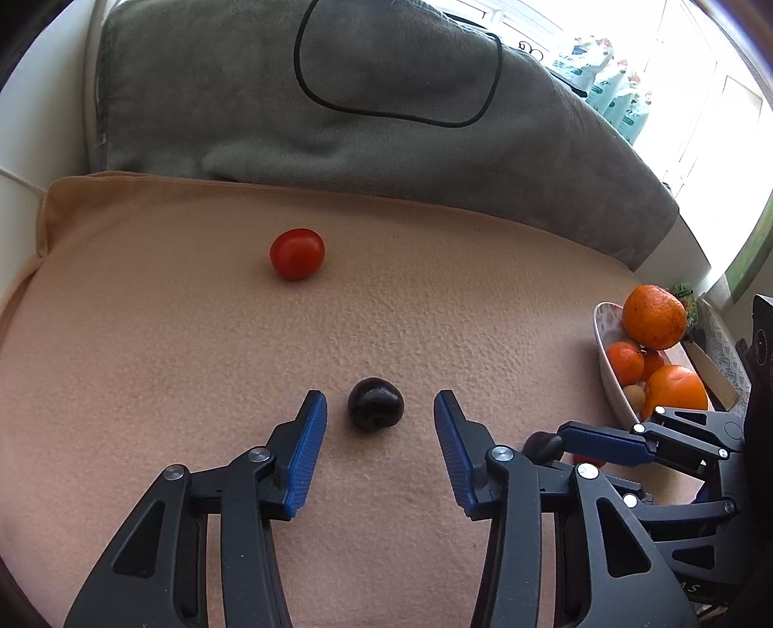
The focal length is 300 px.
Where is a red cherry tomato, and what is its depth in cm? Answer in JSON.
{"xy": [296, 253], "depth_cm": 16.1}
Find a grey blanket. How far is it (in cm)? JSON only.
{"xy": [240, 107], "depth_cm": 16.6}
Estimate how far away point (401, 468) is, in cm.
12.0
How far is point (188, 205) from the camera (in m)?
0.186
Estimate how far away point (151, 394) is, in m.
0.102
